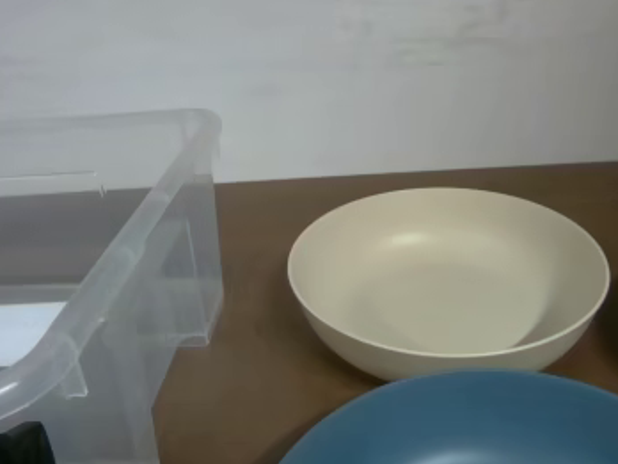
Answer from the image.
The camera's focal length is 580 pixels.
* **camera-nearest of pixel (247, 345) and pixel (245, 262):** Pixel (247, 345)
* **camera depth of pixel (263, 333):** 15.5 inches
* **estimated depth of pixel (89, 255):** 17.7 inches
* **pixel (563, 304) vs pixel (519, 228) closest:** Pixel (563, 304)
